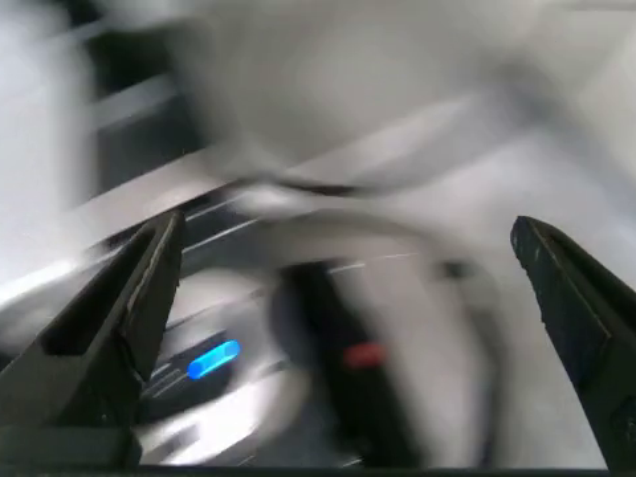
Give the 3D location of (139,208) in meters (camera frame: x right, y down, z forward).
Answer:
(-0.193, -0.032, 0.470)

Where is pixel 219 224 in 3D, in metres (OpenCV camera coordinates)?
(-0.103, -0.014, 0.454)

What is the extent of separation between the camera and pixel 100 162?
1.665ft

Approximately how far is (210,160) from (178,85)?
0.132 meters

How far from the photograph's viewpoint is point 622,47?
0.481 metres

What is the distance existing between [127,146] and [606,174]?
2.040 ft

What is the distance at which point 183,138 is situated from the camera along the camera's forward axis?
509 millimetres

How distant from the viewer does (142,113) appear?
20.34 inches

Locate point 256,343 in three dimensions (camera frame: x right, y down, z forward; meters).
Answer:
(-0.065, 0.112, 0.462)

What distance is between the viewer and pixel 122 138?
0.510 meters

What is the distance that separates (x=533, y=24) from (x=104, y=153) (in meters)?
0.600

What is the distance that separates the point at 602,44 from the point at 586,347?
1.835 feet

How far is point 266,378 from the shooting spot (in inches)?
17.98

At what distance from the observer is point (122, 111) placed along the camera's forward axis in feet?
1.694

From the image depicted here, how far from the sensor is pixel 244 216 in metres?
0.456

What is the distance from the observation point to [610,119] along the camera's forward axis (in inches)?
21.29
